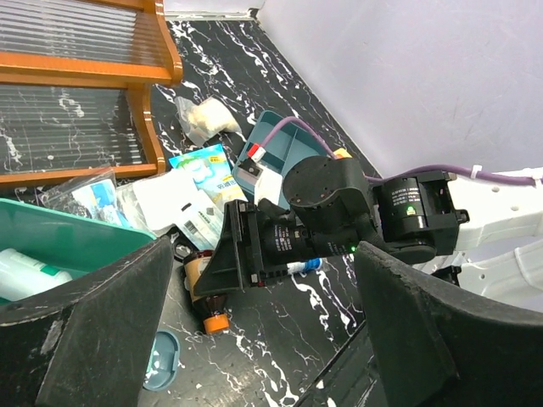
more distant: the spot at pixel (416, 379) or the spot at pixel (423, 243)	the spot at pixel (423, 243)
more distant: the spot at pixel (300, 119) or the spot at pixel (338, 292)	the spot at pixel (300, 119)
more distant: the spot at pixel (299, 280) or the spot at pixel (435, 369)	the spot at pixel (299, 280)
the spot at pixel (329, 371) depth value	19 in
